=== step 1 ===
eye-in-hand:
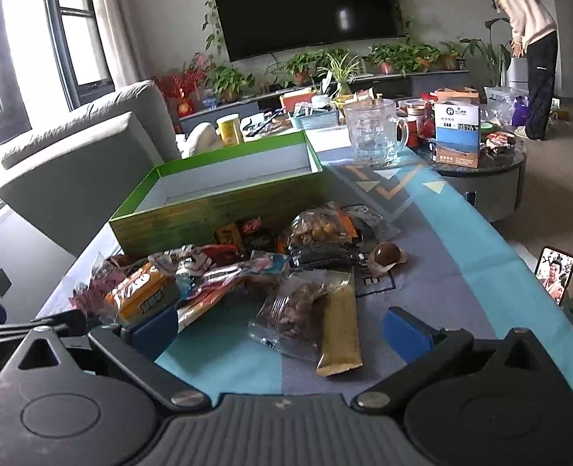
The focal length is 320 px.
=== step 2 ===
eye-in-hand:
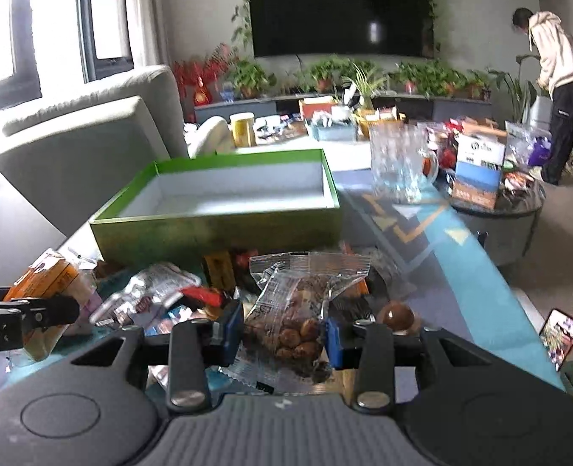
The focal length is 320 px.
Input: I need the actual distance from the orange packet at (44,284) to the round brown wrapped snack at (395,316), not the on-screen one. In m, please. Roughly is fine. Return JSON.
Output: {"result_m": 0.26}
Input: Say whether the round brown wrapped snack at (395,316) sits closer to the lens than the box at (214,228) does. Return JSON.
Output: {"result": true}
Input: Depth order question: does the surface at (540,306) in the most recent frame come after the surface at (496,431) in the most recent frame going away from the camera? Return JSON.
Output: {"result": true}
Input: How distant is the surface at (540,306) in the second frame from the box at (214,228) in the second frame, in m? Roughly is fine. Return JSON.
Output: {"result_m": 1.19}
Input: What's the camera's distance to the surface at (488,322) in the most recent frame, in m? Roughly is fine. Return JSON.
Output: {"result_m": 0.23}
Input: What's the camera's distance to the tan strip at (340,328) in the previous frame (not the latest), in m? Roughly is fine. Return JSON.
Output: {"result_m": 0.23}
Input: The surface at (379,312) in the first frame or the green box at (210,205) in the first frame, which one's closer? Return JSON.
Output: {"result": "surface at (379,312) in the first frame"}
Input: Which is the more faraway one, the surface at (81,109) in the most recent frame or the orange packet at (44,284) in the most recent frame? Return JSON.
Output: {"result": "surface at (81,109) in the most recent frame"}
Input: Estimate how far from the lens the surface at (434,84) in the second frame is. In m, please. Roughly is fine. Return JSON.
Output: {"result_m": 2.28}
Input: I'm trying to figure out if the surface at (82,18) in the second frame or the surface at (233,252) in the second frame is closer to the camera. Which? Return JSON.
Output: {"result": "surface at (233,252) in the second frame"}
